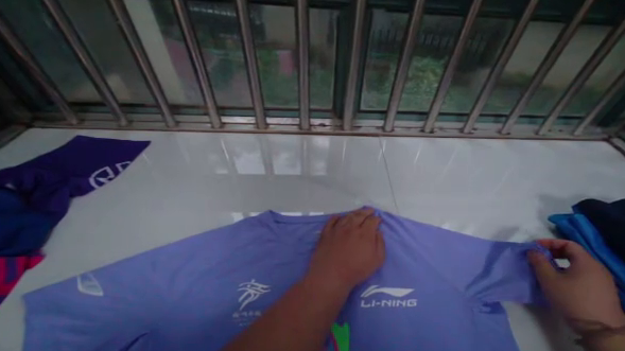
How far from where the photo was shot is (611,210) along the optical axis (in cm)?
48.2

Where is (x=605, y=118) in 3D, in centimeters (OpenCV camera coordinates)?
(77.7, -19.8, 77.1)

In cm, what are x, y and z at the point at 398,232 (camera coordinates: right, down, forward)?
(14.8, 12.9, 55.6)

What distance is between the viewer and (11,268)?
20.45 inches

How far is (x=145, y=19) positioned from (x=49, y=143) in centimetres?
177.5

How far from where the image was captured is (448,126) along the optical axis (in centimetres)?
80.7

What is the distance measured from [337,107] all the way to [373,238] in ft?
1.540

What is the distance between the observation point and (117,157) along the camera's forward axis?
2.372 feet

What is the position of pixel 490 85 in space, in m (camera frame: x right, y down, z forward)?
(0.391, -0.262, 0.666)

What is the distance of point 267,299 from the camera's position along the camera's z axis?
475mm

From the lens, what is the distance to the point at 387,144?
828 millimetres

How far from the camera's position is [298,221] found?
0.566 m

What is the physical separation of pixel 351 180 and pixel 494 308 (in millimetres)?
567

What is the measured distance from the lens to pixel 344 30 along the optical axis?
0.632 m

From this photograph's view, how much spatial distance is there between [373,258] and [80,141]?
0.688 meters

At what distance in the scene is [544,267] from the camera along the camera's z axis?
410mm

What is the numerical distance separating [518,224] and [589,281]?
0.731m
